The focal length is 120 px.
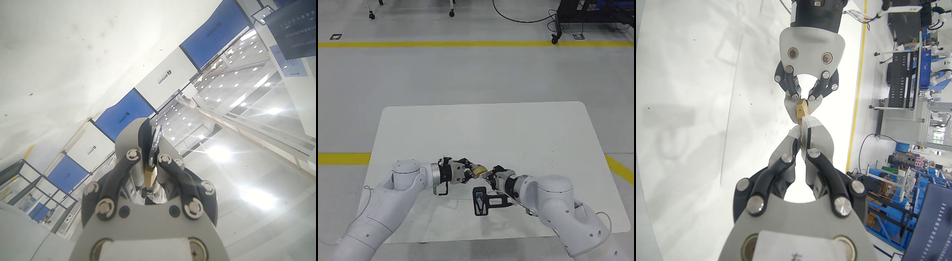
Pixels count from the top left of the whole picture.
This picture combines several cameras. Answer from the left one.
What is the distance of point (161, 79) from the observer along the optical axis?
278.6 cm

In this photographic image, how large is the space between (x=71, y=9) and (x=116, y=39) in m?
0.072

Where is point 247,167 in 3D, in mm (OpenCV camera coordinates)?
(3965, 1596, 4807)

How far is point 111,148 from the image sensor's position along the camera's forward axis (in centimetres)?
375.2

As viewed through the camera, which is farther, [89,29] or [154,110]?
[154,110]

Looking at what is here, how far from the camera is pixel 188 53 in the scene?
8.495ft

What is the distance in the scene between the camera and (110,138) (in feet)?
11.140

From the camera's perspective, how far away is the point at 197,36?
246.4cm

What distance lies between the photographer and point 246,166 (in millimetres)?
4808

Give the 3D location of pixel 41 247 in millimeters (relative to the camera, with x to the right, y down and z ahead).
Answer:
(-315, 330, 284)

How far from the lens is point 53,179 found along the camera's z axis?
4.437 meters

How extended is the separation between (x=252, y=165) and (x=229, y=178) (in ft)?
4.169

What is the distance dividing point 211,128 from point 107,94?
6.898 m

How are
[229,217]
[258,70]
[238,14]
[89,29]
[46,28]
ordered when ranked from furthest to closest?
1. [229,217]
2. [258,70]
3. [238,14]
4. [89,29]
5. [46,28]

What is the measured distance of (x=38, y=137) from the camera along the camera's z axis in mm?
209

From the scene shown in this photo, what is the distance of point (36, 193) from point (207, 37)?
27.358 ft

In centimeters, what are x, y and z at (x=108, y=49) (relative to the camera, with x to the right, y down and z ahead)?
(-5.5, -9.9, 14.0)

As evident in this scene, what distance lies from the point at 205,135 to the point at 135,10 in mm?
6951

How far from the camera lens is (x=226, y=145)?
5.601 metres

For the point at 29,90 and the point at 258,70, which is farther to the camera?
the point at 258,70

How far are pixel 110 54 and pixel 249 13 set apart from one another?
12.076 ft

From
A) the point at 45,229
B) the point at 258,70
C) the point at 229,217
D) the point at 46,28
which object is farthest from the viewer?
the point at 229,217

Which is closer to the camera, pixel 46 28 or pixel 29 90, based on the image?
pixel 46 28
